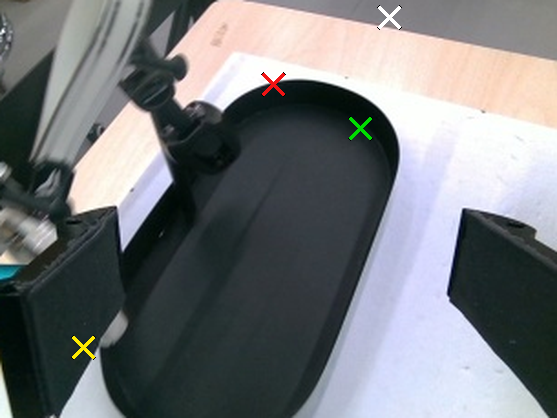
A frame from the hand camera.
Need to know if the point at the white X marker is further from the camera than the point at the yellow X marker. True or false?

true

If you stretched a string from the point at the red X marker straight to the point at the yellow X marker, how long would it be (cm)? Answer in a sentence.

The point at the red X marker and the point at the yellow X marker sit about 31.5 cm from each other.

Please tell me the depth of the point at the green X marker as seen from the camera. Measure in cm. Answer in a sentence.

The range from the camera to the point at the green X marker is 36.0 cm.

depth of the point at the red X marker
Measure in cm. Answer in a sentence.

From the look of it, the point at the red X marker is 35.7 cm from the camera.

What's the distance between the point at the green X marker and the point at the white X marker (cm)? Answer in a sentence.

As the crow flies, the point at the green X marker to the point at the white X marker is 132.6 cm.

